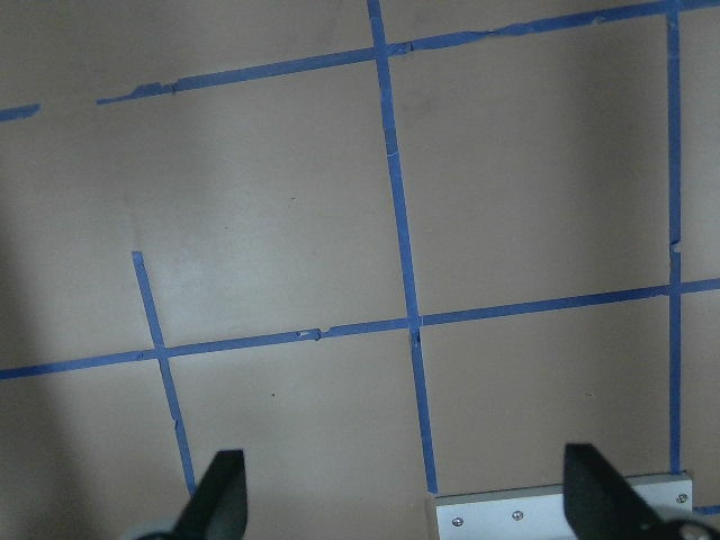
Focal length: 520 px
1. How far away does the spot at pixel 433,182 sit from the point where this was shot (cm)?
Roughly 46.2 cm
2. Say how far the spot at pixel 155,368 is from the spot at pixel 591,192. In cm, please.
Roughly 43.9 cm
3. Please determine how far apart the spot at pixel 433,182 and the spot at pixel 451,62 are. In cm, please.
Roughly 10.0 cm
